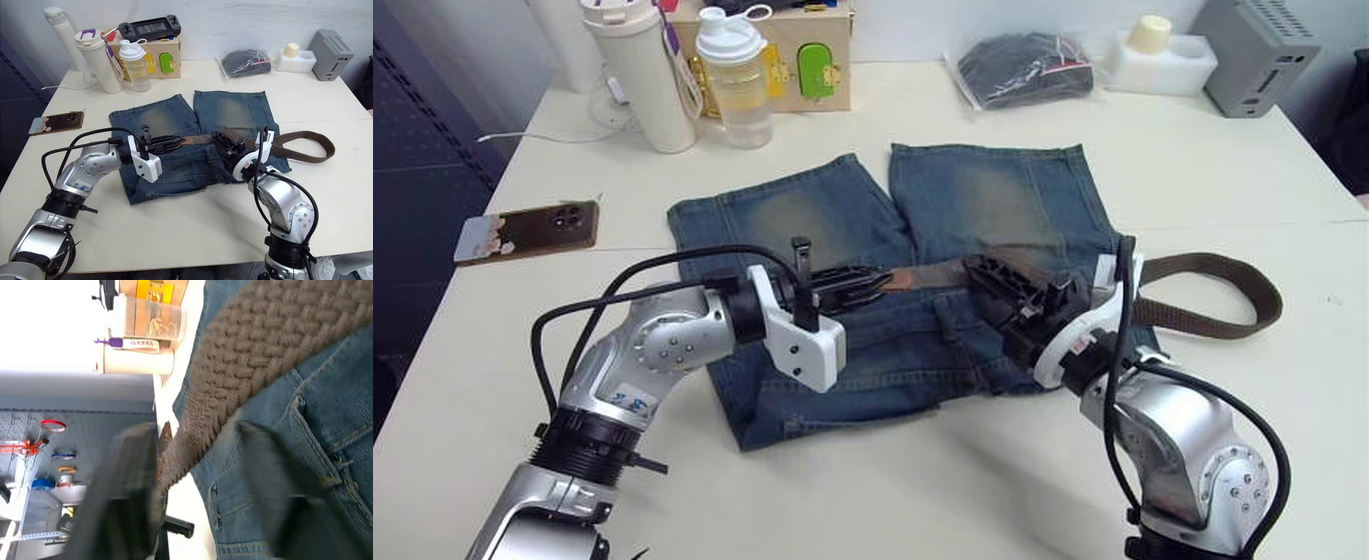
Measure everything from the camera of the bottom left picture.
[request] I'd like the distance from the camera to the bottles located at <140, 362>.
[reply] about 0.537 m
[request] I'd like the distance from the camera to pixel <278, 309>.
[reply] about 0.064 m
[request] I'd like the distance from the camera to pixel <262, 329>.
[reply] about 0.068 m
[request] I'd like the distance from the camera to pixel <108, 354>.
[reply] about 0.511 m
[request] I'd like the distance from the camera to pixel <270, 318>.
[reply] about 0.065 m
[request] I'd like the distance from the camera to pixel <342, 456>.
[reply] about 0.132 m
